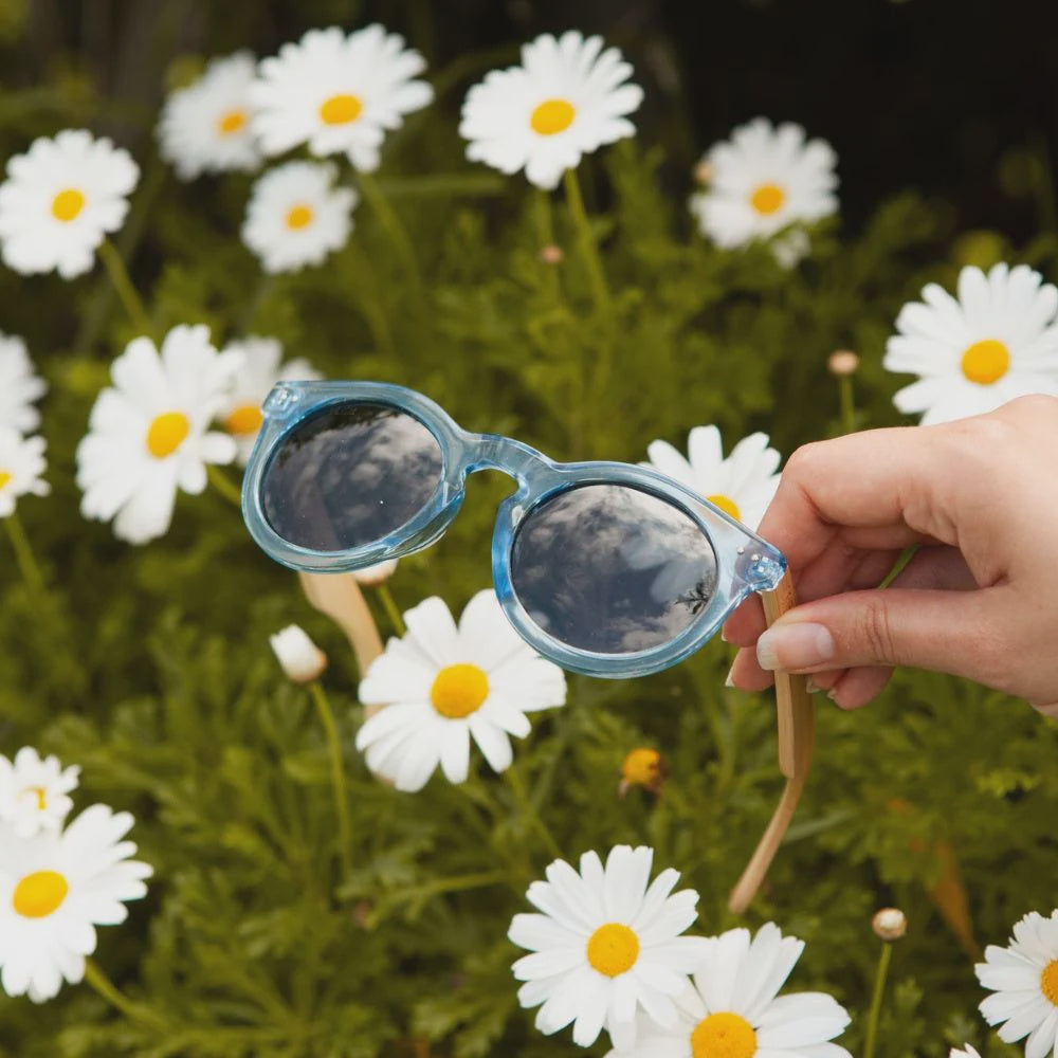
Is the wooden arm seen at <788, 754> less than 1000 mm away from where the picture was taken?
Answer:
Yes.
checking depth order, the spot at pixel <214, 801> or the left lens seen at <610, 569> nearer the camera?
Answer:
left lens seen at <610, 569>
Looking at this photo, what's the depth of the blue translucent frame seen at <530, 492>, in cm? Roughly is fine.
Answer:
50
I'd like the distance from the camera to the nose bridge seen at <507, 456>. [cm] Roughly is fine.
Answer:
51
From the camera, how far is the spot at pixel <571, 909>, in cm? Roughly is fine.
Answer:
50
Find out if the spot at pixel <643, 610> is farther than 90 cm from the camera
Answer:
No.
